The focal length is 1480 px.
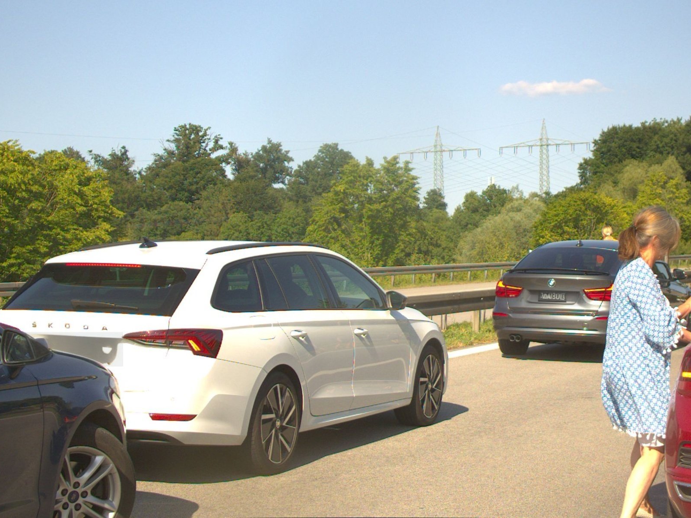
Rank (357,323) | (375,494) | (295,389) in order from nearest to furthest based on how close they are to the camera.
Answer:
1. (375,494)
2. (295,389)
3. (357,323)

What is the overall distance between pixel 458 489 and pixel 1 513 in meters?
3.79

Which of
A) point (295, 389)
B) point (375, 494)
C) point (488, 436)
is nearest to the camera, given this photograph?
point (375, 494)

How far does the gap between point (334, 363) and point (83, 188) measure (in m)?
38.8

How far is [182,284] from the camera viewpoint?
8.61 m

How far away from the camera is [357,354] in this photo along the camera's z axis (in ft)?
33.5

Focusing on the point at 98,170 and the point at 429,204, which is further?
the point at 429,204

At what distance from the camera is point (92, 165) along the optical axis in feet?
159

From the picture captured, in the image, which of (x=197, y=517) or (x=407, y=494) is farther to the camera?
(x=407, y=494)

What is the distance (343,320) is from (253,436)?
1.47 m

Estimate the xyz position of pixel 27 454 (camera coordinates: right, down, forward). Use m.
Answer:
(-1.28, 0.78, 5.97)

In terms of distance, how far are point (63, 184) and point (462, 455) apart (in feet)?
137

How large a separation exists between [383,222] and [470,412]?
63.0 metres

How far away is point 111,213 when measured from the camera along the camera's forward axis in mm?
48000

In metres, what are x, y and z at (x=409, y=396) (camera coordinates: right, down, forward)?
(0.48, 1.03, 11.13)

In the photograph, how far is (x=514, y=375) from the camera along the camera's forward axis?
635 inches

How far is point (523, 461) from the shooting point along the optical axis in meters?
10.1

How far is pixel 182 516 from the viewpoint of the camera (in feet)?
26.5

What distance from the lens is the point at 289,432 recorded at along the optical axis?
30.3ft

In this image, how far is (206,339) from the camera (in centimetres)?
872

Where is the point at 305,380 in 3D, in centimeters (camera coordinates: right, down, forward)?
(-26, 78, 954)

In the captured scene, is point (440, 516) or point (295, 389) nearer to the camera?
point (440, 516)

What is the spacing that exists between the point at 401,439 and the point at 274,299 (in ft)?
7.45
